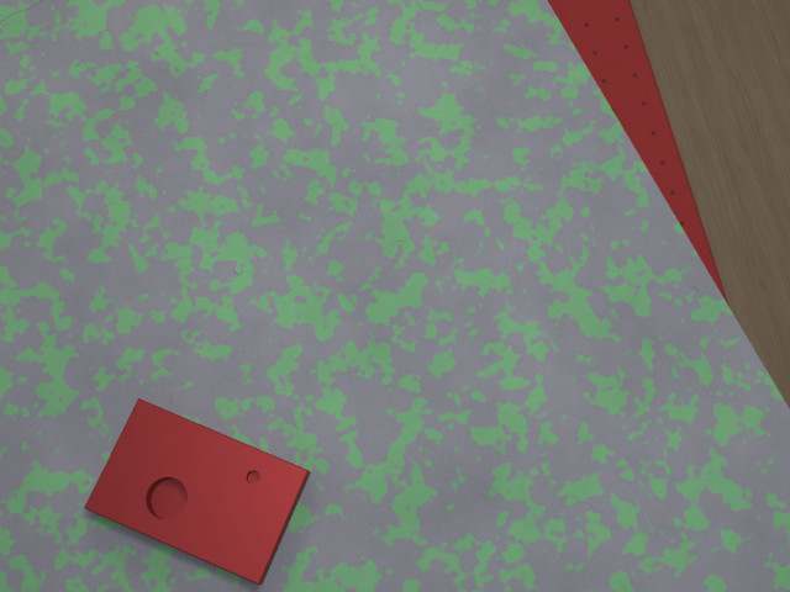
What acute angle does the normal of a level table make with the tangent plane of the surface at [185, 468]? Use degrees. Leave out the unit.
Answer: 90
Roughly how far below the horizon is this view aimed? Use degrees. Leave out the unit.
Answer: 74
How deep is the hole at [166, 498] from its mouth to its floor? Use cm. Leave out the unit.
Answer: 1
